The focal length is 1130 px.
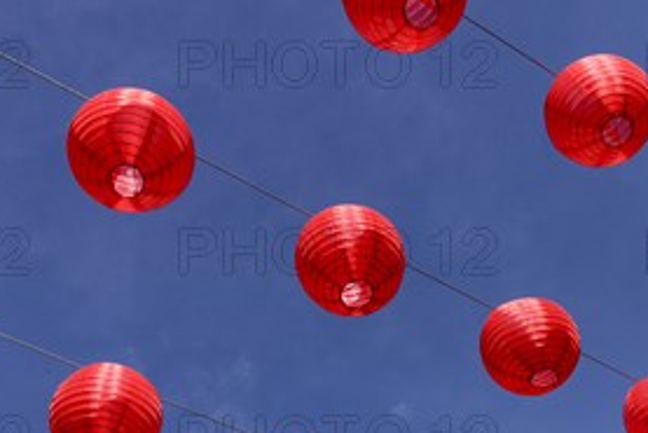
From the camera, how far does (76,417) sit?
6789 mm

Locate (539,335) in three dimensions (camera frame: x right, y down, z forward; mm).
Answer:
(1406, 776, 7287)

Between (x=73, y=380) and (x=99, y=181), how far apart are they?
1309 millimetres

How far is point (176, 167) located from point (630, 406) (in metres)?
3.69

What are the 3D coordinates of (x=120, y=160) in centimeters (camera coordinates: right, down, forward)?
(-112, -30, 640)

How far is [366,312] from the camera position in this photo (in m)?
7.04

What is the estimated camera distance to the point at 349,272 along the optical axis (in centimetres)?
678

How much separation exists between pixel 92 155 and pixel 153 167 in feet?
1.10

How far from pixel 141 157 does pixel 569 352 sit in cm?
308

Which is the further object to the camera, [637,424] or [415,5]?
[637,424]

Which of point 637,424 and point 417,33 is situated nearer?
point 417,33

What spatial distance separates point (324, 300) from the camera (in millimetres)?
6945

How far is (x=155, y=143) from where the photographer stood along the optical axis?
6.41m

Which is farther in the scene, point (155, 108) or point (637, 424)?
point (637, 424)

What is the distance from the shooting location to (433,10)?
6338mm

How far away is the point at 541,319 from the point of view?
736 cm

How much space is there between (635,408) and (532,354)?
1.10m

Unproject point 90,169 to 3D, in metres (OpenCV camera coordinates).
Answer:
(-1.30, -0.25, 6.47)

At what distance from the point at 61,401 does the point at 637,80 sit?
3989 millimetres

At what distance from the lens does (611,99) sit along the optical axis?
6.76 meters

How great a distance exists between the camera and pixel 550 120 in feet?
23.0
